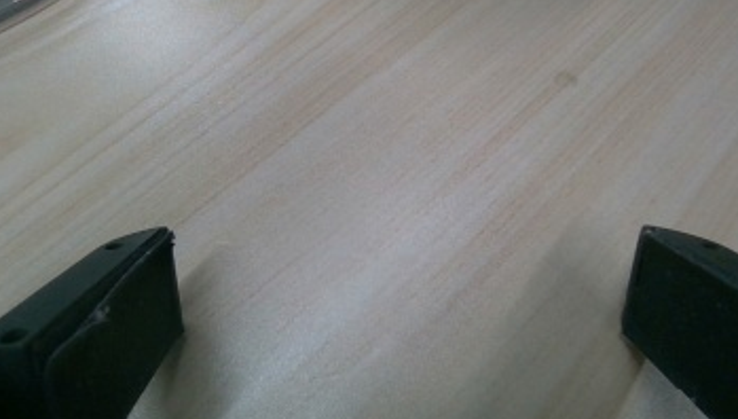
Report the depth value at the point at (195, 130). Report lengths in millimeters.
~119 millimeters
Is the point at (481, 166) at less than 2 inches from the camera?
No
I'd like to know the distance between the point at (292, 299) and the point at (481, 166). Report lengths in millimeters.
~57 millimeters
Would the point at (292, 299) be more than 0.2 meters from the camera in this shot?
No
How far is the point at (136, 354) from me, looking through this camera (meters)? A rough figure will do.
~0.07 meters
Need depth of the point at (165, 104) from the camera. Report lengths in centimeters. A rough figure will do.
~12 centimeters
